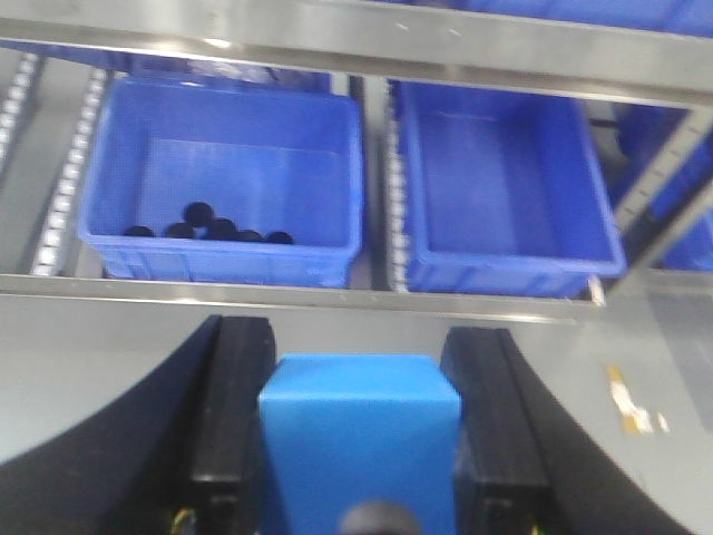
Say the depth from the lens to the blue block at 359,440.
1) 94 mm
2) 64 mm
1)

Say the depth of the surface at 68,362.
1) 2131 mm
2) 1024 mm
2)

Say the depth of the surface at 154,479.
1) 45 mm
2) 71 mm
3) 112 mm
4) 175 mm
2)

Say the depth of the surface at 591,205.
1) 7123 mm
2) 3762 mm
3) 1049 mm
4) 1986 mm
3)

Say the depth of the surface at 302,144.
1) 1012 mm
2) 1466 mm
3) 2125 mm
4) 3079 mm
1)

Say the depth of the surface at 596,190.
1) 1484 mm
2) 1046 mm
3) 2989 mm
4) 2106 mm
2)

